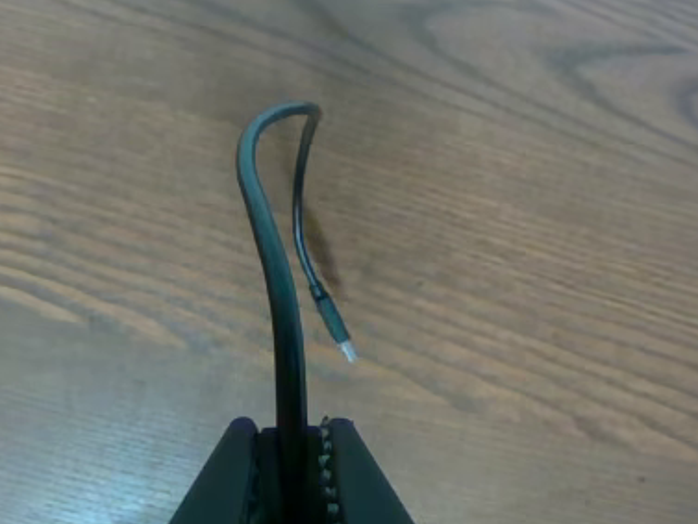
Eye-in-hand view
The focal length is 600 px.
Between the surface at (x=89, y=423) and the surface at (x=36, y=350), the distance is 51 mm.
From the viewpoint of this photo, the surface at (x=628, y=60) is 446 mm away.
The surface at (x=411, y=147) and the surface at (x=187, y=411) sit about 217 mm from each other.
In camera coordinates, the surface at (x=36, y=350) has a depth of 329 mm.
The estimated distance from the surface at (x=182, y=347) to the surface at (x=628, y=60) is 370 mm.
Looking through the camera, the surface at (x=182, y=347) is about 347 mm away.
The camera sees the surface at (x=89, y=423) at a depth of 329 mm.
